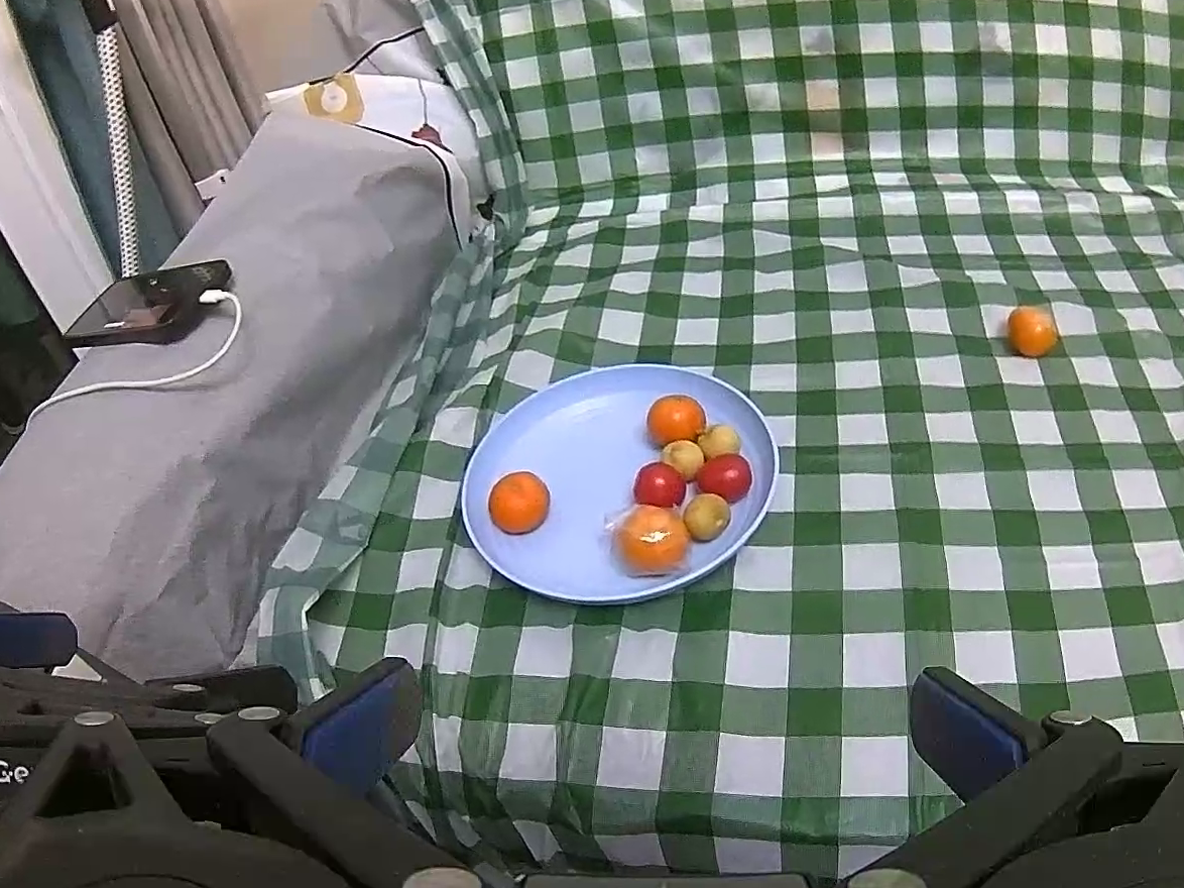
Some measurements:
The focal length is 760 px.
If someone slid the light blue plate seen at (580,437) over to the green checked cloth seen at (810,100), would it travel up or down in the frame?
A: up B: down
A
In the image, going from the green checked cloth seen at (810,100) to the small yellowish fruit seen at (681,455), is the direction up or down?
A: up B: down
B
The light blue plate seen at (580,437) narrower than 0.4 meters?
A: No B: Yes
B
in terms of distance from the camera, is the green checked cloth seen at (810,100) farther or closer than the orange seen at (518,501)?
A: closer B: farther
B
